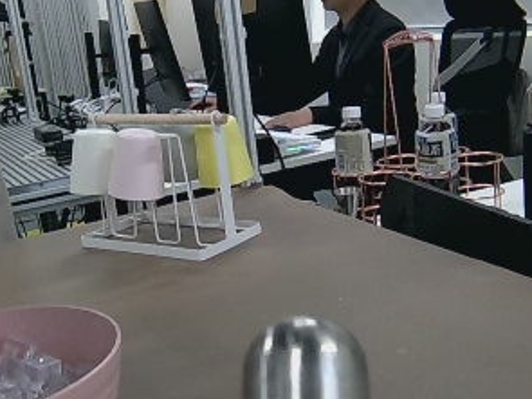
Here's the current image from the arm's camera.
Prompt: i wonder if the cup near (x=136, y=170) is wider than 1.6 inches
Yes or no?
Response: Yes.

Prompt: how far away is the cup near (x=136, y=170) from the camera in this shot
Response: Roughly 42.8 inches.

